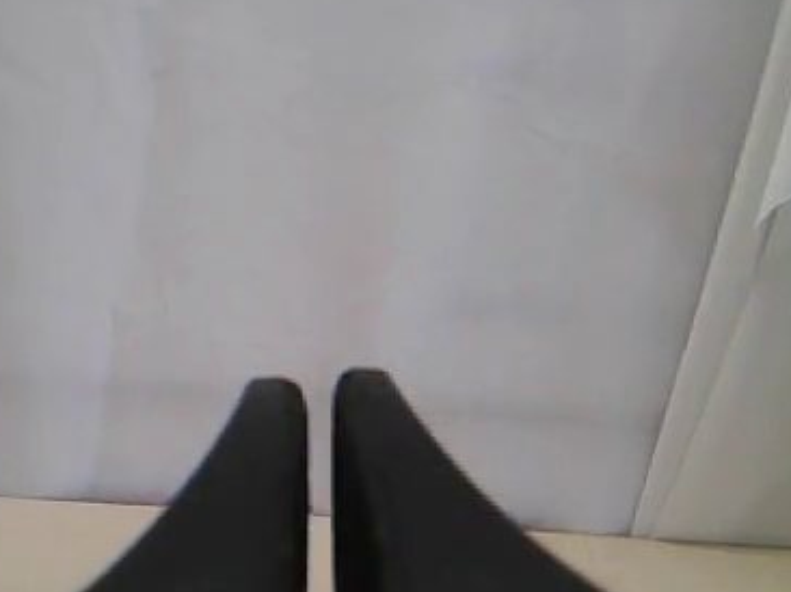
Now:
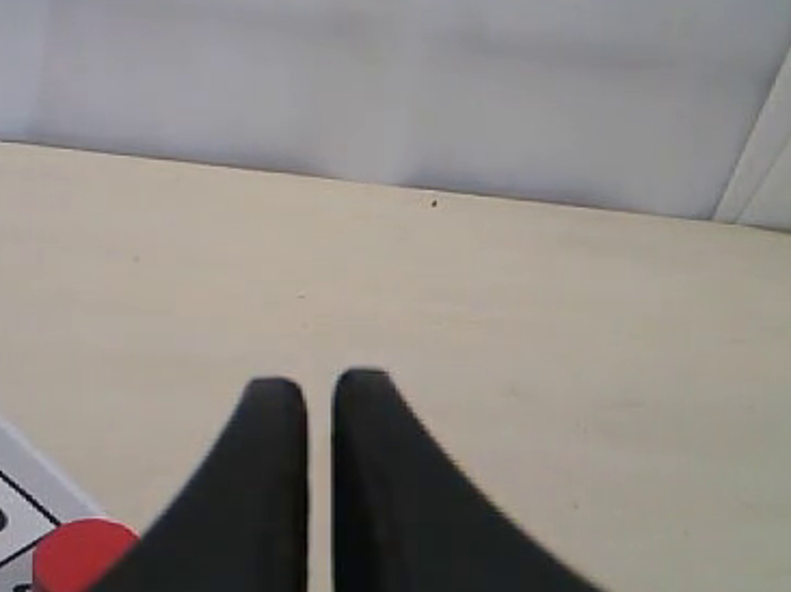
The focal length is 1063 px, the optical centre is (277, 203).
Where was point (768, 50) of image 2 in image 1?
[650, 407]
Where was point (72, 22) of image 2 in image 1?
[120, 408]
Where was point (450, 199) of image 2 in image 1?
hidden
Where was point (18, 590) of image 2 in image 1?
out of view
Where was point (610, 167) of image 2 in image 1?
[542, 497]
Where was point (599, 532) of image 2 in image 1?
out of view
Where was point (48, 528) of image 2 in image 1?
out of view
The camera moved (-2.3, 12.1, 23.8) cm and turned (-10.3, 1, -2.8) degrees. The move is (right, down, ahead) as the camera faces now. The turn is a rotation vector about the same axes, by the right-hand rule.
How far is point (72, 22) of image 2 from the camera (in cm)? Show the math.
Same point in image 1: (120, 408)
Lens distortion: small
Corrected for the turn = (120, 408) rotated by (10.3, -1, 2.8) degrees = (99, 207)
Shift in y = 207 - 22 = 185 px
Pixels from centre = 207 - 203 = 4 px
Depth = (focal length * move down - pixels from centre * move ahead) / shift = (1063 * 12.1 - 4 * 23.8) / 185 = (12862.3 - 95.2) / 185 = 12767.1 / 185 = 69.0 cm
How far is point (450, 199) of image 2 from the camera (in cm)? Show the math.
Same point in image 1: hidden, so can't triangulate
Depth ~ 73.0 cm
